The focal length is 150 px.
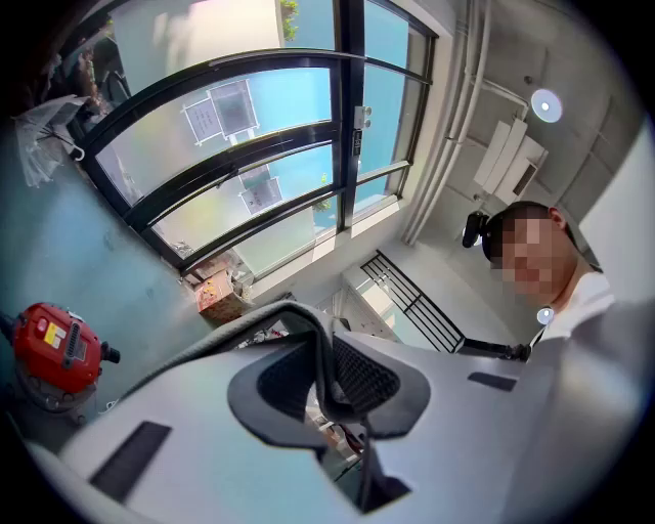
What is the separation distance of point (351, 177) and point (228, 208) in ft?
5.367

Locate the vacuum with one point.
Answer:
(82, 360)

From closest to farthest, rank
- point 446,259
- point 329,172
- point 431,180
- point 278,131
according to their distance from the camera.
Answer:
point 278,131 < point 329,172 < point 431,180 < point 446,259

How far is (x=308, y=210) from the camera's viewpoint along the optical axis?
2.157 m

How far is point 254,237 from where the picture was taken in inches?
75.25

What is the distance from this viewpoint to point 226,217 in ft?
4.820

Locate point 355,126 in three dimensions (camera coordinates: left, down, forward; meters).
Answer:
(-0.343, -1.547, 1.439)

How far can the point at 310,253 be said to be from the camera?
263.6 centimetres

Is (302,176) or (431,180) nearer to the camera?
(302,176)

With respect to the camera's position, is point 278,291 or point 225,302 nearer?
point 225,302

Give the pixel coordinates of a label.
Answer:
(50, 333)

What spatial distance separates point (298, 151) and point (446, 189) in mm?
3857

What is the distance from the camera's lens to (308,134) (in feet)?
4.395

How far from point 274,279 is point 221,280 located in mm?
875

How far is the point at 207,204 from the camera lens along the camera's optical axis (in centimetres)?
124.2

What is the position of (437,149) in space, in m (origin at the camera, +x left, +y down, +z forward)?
(-2.108, -2.089, 2.173)

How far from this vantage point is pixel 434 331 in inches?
114.51

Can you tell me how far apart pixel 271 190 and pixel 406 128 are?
8.419 feet

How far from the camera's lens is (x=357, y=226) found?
2.930 meters
